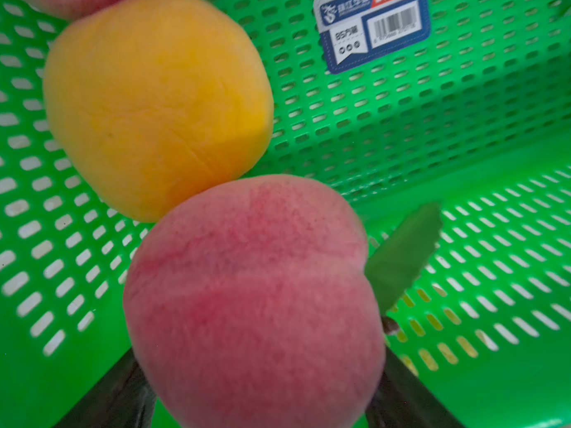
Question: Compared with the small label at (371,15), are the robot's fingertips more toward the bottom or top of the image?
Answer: Bottom.

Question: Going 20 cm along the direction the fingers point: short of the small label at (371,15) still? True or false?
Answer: False.

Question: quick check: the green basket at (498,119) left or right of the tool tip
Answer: right

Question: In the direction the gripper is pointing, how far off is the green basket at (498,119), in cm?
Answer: 9.4

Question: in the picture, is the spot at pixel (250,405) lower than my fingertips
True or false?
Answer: True.

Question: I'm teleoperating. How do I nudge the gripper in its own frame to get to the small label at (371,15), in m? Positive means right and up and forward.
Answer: (0.057, 0.100, 0.094)

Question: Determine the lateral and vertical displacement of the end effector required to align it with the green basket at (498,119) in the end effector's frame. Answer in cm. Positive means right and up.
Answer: (13.7, 5.4)

